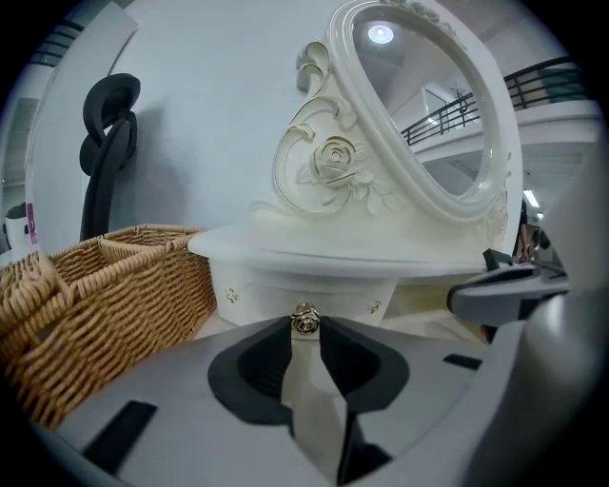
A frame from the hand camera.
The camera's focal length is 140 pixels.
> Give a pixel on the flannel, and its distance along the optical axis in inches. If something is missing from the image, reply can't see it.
can't see it
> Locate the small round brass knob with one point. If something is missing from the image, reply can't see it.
column 304, row 321
